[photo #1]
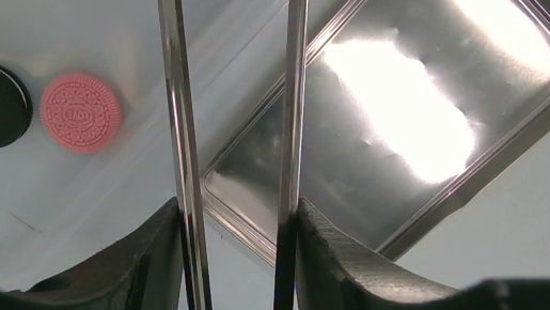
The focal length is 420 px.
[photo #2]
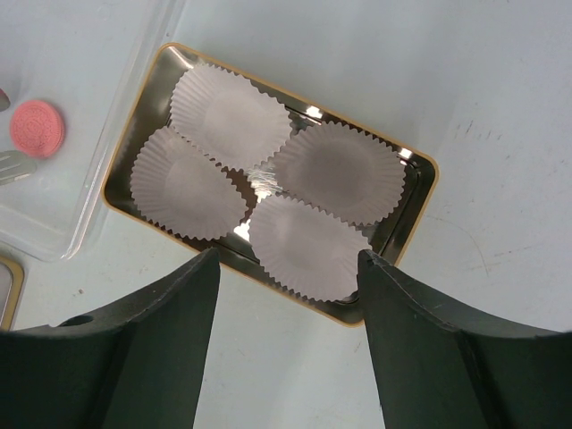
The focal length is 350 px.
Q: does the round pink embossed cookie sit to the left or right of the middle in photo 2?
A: left
